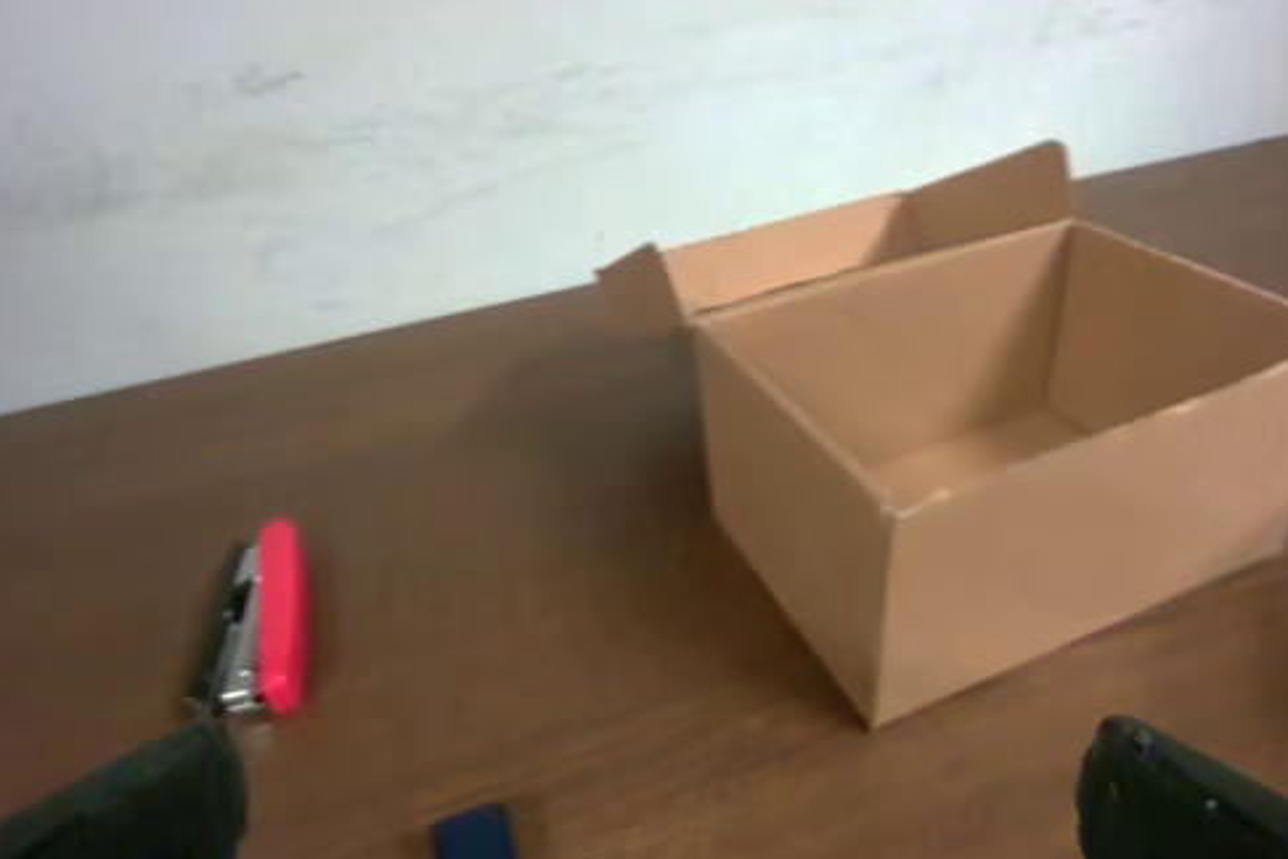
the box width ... 22.3 centimeters
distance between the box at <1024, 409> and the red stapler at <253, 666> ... 37.5 centimeters
